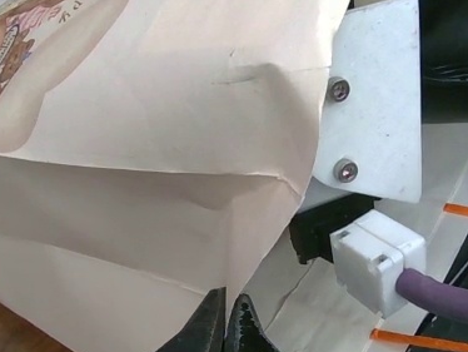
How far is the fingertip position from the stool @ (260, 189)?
Can't see any stool
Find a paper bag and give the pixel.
(137, 143)
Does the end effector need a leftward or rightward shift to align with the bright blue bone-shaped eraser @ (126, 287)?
Can't see any bright blue bone-shaped eraser
